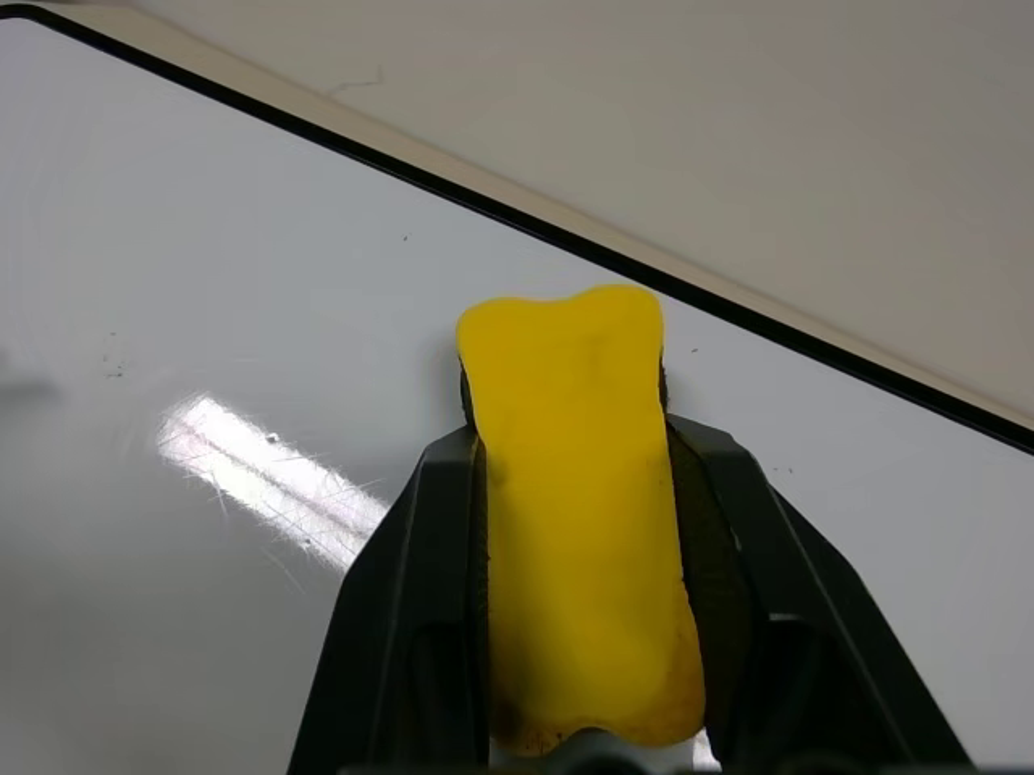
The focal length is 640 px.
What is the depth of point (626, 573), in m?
0.084
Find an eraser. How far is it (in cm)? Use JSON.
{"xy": [577, 502], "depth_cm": 8.8}
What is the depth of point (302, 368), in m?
0.126
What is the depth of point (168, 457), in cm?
11.7
